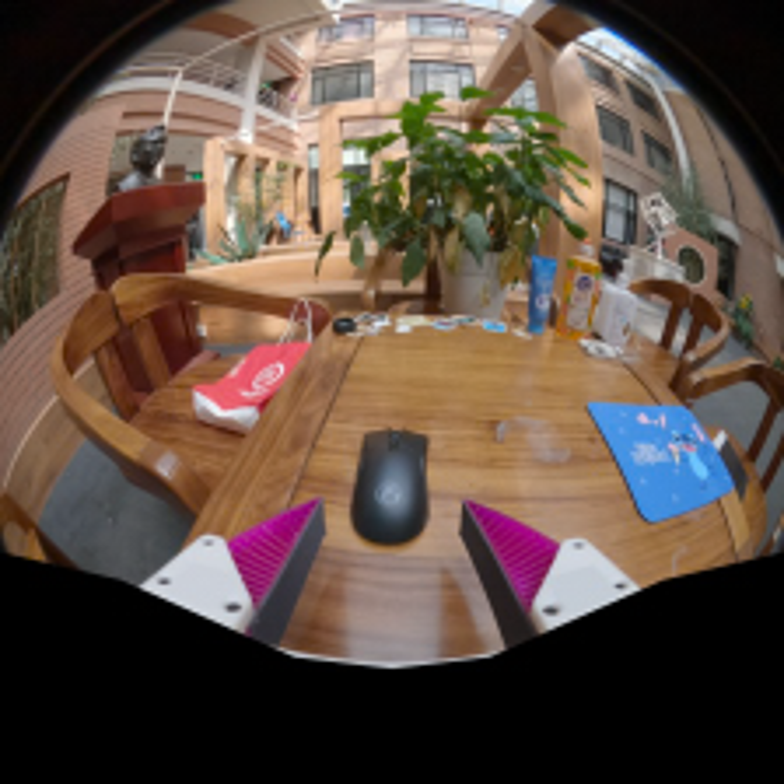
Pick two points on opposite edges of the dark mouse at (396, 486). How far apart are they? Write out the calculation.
Real span ≈ 5.6 cm
Opposite edges: (355, 486), (425, 486)
Span in pixels = 425 - 355 = 70 px
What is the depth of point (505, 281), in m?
0.93
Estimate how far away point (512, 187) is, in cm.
69.2
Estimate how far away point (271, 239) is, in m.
5.40
